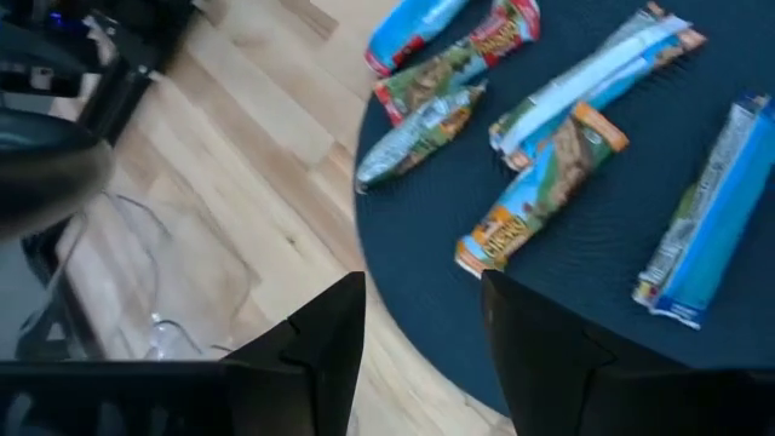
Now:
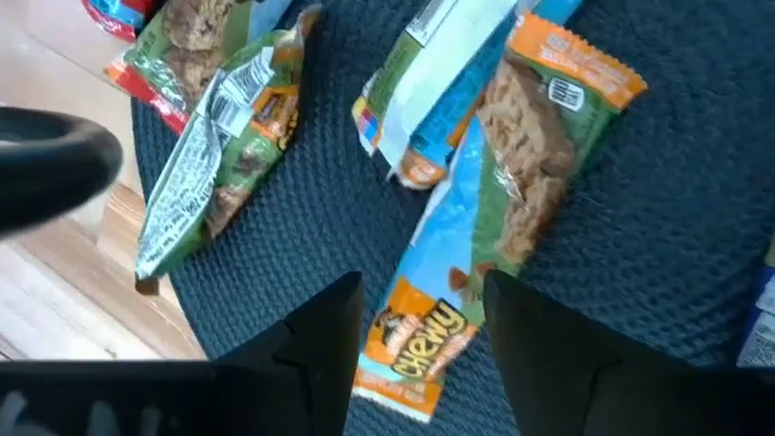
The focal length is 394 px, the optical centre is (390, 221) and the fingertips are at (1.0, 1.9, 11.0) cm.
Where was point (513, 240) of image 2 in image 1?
[556, 192]
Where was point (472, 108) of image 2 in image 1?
[551, 134]
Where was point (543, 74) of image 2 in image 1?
[584, 126]
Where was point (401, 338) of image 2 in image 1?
[492, 230]
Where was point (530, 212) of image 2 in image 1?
[567, 181]
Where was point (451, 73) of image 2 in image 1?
[544, 118]
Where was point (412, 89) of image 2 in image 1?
[525, 122]
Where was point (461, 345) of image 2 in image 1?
[522, 242]
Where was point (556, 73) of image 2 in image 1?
[590, 127]
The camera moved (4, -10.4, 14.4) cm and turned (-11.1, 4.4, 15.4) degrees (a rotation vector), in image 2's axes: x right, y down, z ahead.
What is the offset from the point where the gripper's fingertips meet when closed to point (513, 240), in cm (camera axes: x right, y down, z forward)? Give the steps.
Same point in image 1: (556, 192)
Lens distortion: small
With the camera's turn undone = (556, 192) rotated by (11.1, -4.4, -15.4) degrees = (504, 76)
Disparity in y = 76 - 240 = -164 px
Pixels from centre = 76 - 221 = -145 px
Depth = (focal length × move down - pixels from centre × move ahead) / disparity = (394 × (-10.4) - (-145) × 14.4) / (-164) = (-4097.6 - (-2088)) / (-164) = -2009.6 / (-164) = 12.3 cm
Right of the camera = (x - centre x) × depth / focal length = (513 - 390) × 12.3 / 394 = 3.8 cm
Down from the camera = (y - centre y) × depth / focal length = (240 - 221) × 12.3 / 394 = 0.6 cm
From the fingertips = (right, down, depth) - fingertips = (3.8, 0.6, 12.3) - (1.0, 1.9, 11.0) = (2.8, -1.3, 1.3) cm
Between the fingers? no
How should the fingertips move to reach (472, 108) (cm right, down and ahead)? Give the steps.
Same point in image 1: (551, 134)
Lens distortion: small
With the camera's turn undone = (551, 134) rotated by (11.1, -4.4, -15.4) degrees = (487, 15)
Disparity in y = 15 - 108 = -93 px
Pixels from centre = 15 - 221 = -206 px
Depth = (focal length × move down - pixels from centre × move ahead) / disparity = (394 × (-10.4) - (-206) × 14.4) / (-93) = (-4097.6 - (-2966.4)) / (-93) = -1131.2 / (-93) = 12.2 cm
Right of the camera = (x - centre x) × depth / focal length = (472 - 390) × 12.2 / 394 = 2.5 cm
Down from the camera = (y - centre y) × depth / focal length = (108 - 221) × 12.2 / 394 = -3.5 cm
From the fingertips = (right, down, depth) - fingertips = (2.5, -3.5, 12.2) - (1.0, 1.9, 11.0) = (1.5, -5.4, 1.2) cm
Between the fingers? no
